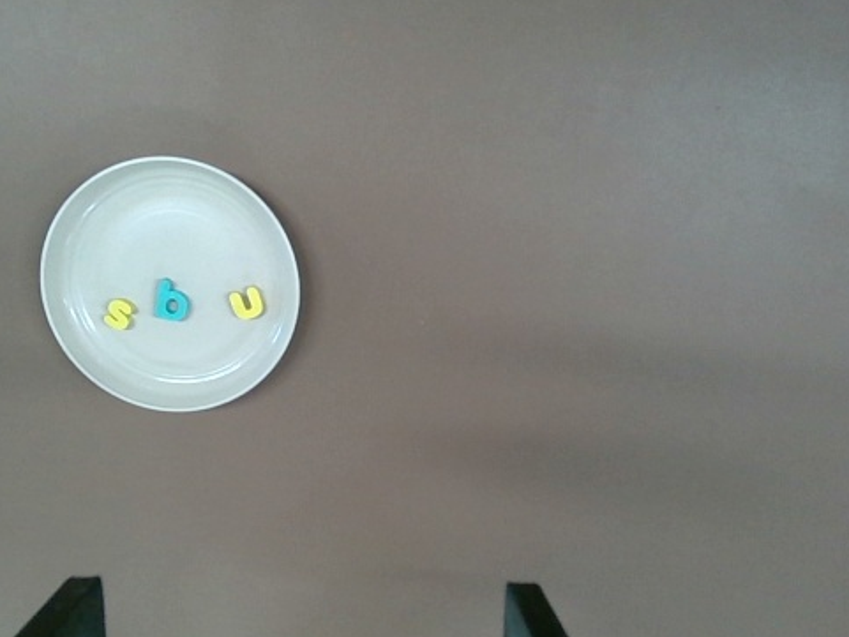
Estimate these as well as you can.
**Are my fingertips within 40 in of the plate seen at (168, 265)? Return a boolean.**
true

